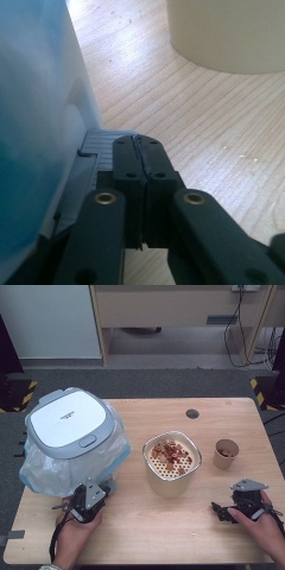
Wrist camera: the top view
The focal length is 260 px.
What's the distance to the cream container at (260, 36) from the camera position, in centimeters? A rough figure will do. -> 18 cm
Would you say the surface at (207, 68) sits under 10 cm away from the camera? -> No
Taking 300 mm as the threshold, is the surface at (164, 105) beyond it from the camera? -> No
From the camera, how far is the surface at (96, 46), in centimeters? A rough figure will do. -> 25 cm
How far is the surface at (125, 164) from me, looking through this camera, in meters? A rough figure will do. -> 0.08 m
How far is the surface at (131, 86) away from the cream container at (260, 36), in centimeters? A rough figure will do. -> 9 cm
